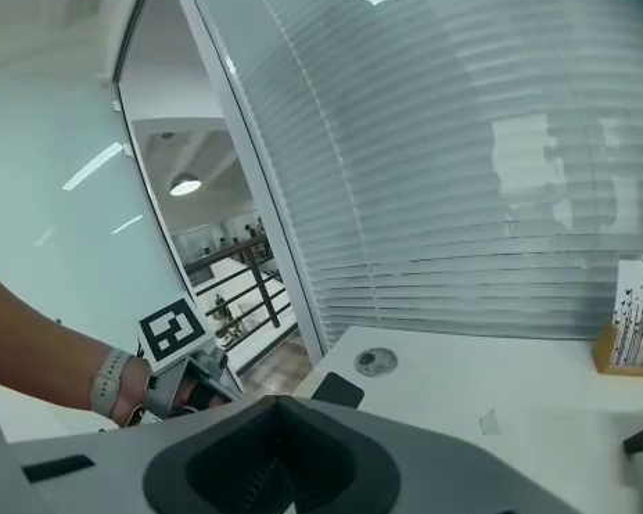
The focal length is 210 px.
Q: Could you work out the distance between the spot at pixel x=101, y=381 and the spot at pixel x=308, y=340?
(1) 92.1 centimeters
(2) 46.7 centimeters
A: (2)
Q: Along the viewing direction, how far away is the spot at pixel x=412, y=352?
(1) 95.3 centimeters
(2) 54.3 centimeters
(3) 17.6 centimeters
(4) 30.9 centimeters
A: (4)
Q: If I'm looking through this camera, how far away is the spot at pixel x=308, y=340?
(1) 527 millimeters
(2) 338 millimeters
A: (1)
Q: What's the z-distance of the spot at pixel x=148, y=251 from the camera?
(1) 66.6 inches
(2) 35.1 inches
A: (2)
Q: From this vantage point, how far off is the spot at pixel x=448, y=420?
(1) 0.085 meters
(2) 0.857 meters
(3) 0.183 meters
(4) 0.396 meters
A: (3)
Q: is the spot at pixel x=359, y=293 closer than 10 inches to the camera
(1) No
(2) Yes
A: (1)
